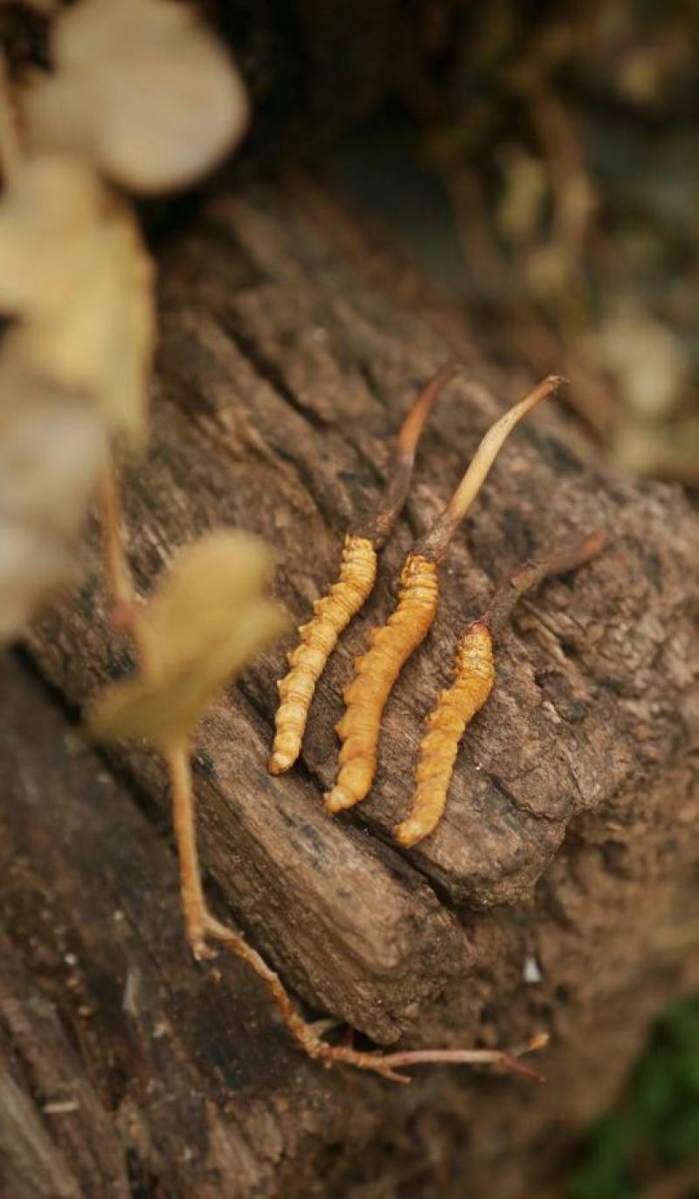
The thin root-like stem at pixel [364, 1057] or the blurred beige leaf at pixel [194, 640], which one's closer? Format: JSON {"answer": "blurred beige leaf"}
Please identify which of pixel [173, 664] and the cordyceps specimen at pixel [411, 620] is nearest the camera. Format: JSON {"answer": "pixel [173, 664]"}
hey which is further back, pixel [99, 998] or pixel [216, 267]
Format: JSON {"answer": "pixel [216, 267]"}
Depth reading at pixel [69, 619] (inches)? A rough figure will do. Format: JSON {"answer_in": 12}
